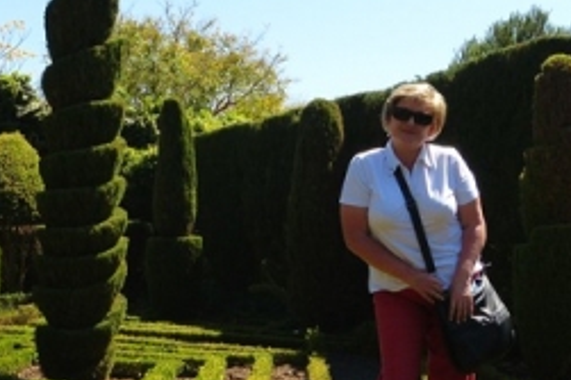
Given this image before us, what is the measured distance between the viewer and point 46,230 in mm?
8638

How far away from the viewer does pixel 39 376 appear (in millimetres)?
9396

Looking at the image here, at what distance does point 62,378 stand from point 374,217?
4914 millimetres

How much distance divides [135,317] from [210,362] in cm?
532

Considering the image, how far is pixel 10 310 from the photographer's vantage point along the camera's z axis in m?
14.9

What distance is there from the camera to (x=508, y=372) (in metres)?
9.59

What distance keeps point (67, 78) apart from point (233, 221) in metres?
9.35

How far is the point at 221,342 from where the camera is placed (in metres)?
11.8

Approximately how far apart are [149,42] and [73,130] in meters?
32.6

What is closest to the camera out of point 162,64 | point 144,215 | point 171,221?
point 171,221

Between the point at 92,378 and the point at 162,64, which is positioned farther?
the point at 162,64

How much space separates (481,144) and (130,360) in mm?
4725

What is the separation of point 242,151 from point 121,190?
848 centimetres

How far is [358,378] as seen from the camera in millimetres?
9581

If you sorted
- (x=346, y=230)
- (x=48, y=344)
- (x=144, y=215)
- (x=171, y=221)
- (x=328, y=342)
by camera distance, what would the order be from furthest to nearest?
(x=144, y=215), (x=171, y=221), (x=328, y=342), (x=48, y=344), (x=346, y=230)

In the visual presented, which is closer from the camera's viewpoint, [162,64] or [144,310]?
[144,310]

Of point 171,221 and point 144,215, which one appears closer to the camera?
point 171,221

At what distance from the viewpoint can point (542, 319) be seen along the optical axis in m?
8.53

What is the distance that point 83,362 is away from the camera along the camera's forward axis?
856cm

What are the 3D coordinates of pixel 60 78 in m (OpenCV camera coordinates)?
(-1.93, -0.96, 8.58)

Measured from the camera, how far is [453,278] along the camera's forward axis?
14.8 ft

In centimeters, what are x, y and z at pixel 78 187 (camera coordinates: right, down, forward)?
(-178, -2, 859)

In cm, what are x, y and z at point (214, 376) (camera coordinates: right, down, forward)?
(-62, 163, 875)
